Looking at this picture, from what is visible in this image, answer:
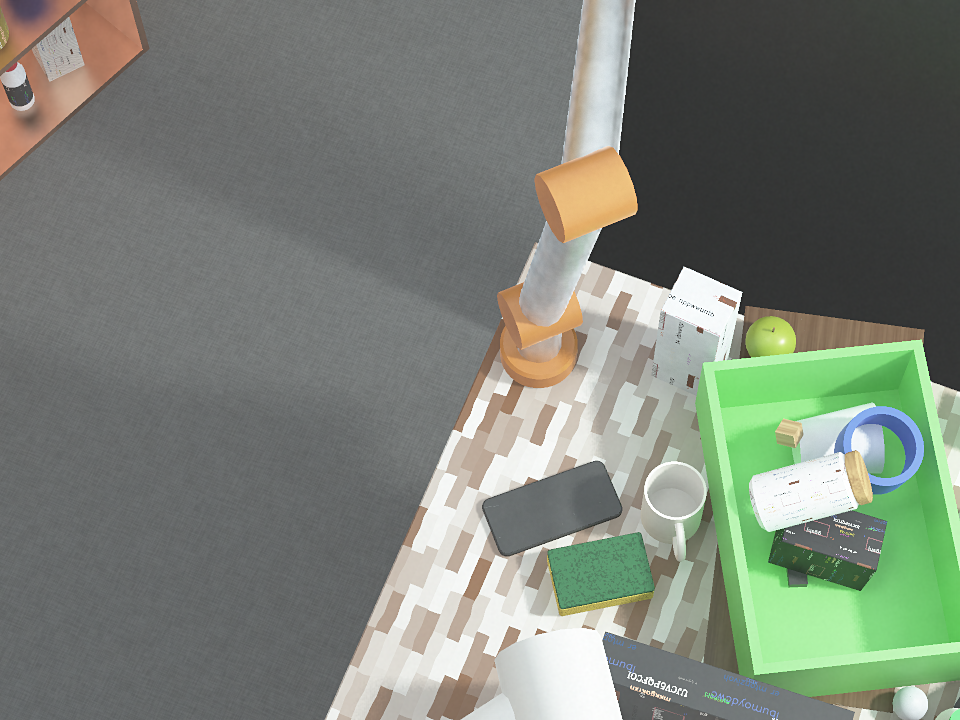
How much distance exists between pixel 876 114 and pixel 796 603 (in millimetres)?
603

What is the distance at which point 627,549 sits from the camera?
2655mm

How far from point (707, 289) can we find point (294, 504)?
1252 millimetres

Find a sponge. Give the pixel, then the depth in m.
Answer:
(600, 574), 2.642 m

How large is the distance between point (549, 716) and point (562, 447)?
70.7 centimetres

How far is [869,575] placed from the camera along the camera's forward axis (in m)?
2.610

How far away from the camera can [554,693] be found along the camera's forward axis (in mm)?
2079

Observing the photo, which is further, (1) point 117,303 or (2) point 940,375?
(1) point 117,303

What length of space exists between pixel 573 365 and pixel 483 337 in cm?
104.5

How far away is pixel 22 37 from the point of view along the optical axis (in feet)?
12.281

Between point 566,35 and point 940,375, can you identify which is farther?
point 566,35

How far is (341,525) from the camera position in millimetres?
3677

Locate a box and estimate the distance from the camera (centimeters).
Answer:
[832,548], 259.8 centimeters

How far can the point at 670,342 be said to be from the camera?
267.2 cm

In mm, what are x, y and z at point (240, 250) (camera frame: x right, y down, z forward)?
(-411, -188, 3884)

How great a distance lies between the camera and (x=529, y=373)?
2746 millimetres

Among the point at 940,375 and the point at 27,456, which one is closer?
the point at 940,375

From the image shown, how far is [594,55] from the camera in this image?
2.329m

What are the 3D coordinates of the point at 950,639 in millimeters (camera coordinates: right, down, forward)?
(546, 324, 2628)
